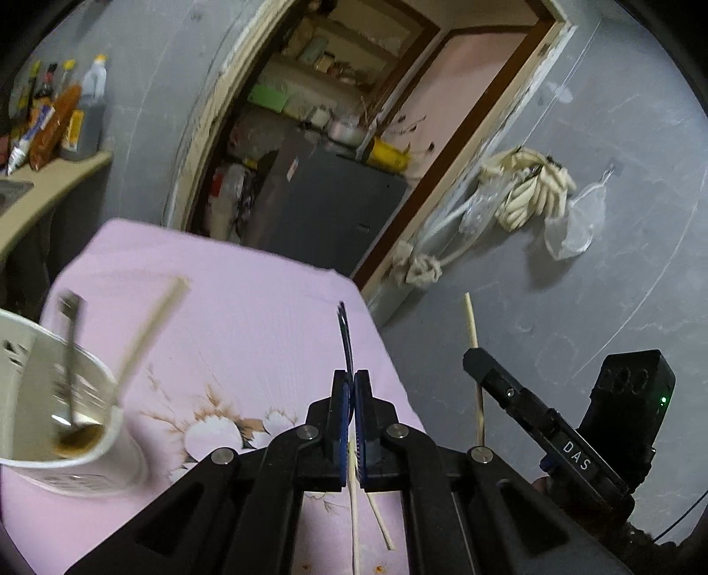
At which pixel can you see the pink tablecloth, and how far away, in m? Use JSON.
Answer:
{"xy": [248, 310], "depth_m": 0.323}

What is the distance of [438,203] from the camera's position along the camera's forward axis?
789 mm

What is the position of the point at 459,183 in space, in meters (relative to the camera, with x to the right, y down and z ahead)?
(0.348, -0.395, 0.748)

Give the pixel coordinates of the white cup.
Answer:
[67, 425]

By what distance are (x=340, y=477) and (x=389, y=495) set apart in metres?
0.229

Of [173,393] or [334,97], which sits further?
[334,97]

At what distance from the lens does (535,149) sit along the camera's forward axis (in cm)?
60.9

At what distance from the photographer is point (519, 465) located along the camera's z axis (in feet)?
1.706

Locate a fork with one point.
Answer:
(345, 336)

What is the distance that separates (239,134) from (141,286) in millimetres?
1676

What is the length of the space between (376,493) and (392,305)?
2.802ft

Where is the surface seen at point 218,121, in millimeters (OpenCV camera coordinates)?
(-317, -452, 489)

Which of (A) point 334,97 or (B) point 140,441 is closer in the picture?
(B) point 140,441

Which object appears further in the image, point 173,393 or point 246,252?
point 246,252

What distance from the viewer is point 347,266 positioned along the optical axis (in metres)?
1.385

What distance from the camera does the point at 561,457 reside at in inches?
3.21

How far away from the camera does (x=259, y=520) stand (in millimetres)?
45

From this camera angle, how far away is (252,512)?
0.155 ft

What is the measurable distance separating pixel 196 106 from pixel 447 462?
711 mm

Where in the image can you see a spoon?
(71, 354)

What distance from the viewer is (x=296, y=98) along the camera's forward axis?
55.46 inches
